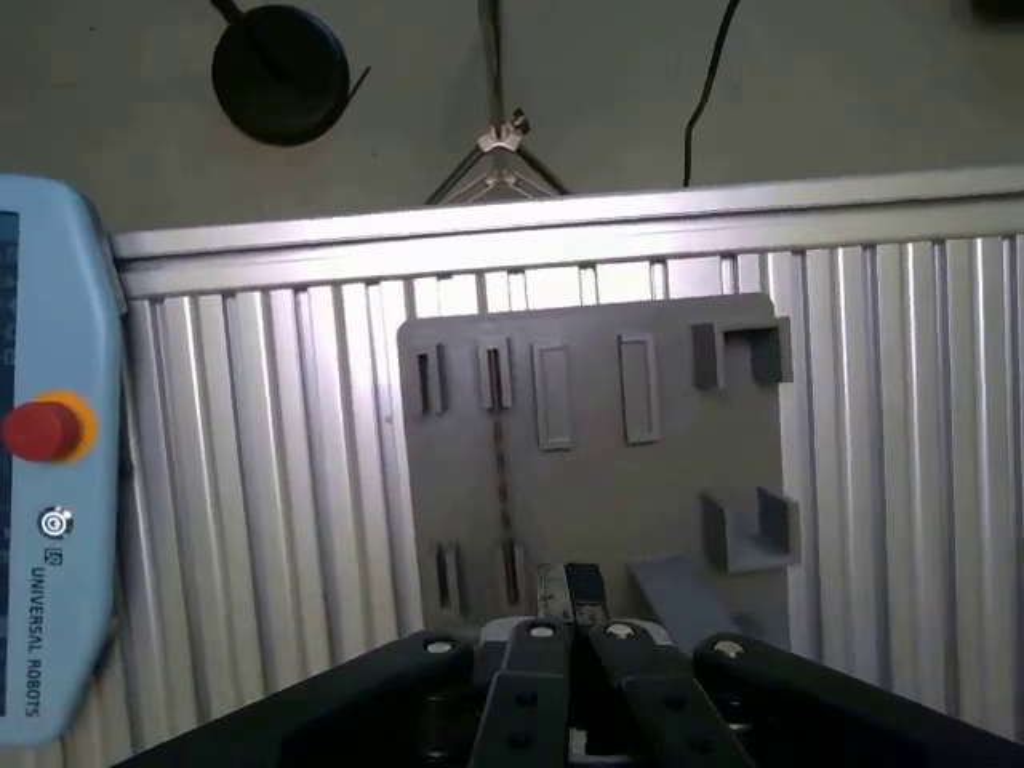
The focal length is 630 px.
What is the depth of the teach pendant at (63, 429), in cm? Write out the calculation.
Real size ≈ 28.3 cm
Endpoints: (63, 184), (63, 732)
Size in pixels = 732 − 184 = 548 px
Distance from the camera = focal length × real size ÷ size in pixels = 630 × 28.3 ÷ 548 = 32.5 cm
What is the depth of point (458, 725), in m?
0.107
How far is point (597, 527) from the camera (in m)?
0.351
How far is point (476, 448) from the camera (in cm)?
34.6
